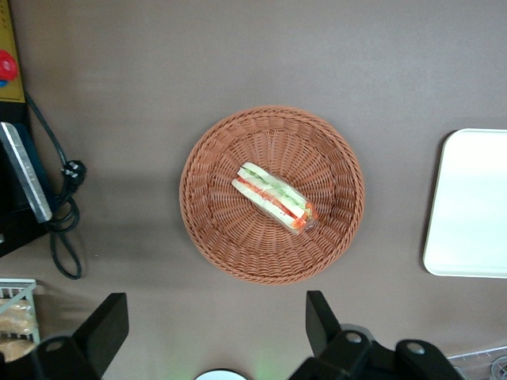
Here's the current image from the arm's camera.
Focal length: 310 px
Let me know the depth of the round reddish-brown basket at (222, 230). Answer in mm.

546 millimetres.

Any idea how wide the round reddish-brown basket at (222, 230) is? Answer in mm.

291 millimetres.

Which is at less depth: the cream tray at (471, 206) or the sandwich at (275, 195)?

The sandwich.

